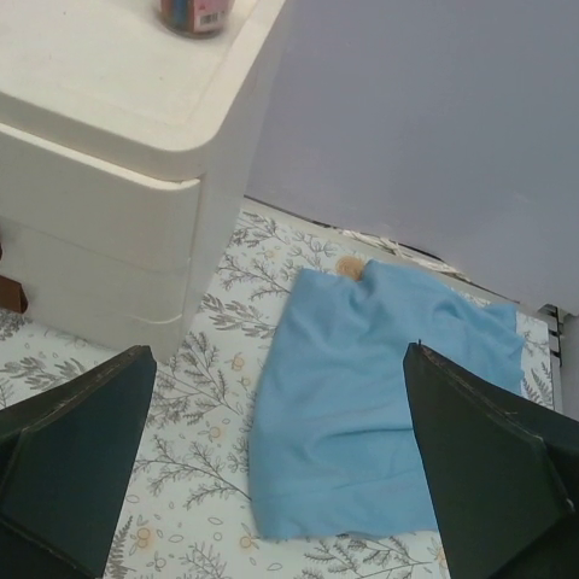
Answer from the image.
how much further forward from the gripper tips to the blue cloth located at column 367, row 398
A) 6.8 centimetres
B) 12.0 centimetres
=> B
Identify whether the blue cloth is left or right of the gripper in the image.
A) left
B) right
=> B
